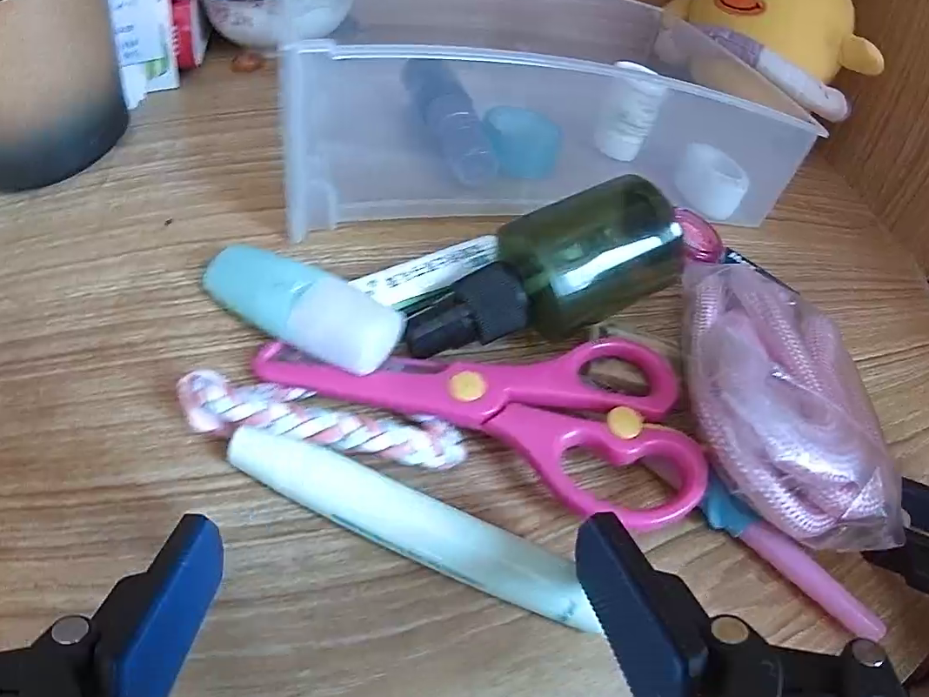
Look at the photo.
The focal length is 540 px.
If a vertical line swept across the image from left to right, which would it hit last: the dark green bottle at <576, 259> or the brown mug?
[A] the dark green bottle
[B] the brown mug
[A] the dark green bottle
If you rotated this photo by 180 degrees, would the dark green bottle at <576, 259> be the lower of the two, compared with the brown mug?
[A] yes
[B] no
[B] no
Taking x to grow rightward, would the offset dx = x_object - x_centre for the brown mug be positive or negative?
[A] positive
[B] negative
[B] negative
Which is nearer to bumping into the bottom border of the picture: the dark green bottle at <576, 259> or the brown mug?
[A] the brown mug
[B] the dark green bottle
[B] the dark green bottle
